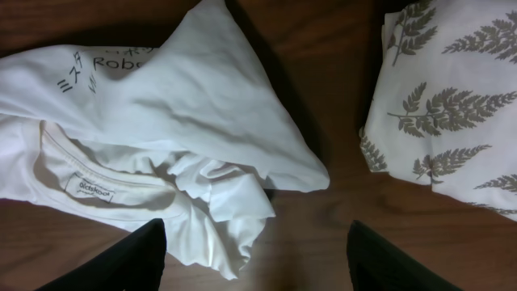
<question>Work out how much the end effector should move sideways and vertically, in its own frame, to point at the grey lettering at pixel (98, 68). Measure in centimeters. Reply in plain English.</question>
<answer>The in-plane displacement from the gripper axis to the grey lettering at pixel (98, 68) amounts to 14.4 centimeters to the left and 3.6 centimeters up.</answer>
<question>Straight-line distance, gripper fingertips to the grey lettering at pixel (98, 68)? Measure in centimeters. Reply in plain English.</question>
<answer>From the fingertips, the distance to the grey lettering at pixel (98, 68) comes to 22.6 centimeters.</answer>
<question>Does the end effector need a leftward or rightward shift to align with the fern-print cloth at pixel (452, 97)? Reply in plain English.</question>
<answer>With respect to the fingers, the fern-print cloth at pixel (452, 97) is located on the right.</answer>
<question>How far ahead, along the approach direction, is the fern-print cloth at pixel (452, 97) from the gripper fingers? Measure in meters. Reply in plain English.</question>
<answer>Projected onto the approach axis, the distance from the fingertips to the fern-print cloth at pixel (452, 97) comes to 0.156 meters.</answer>
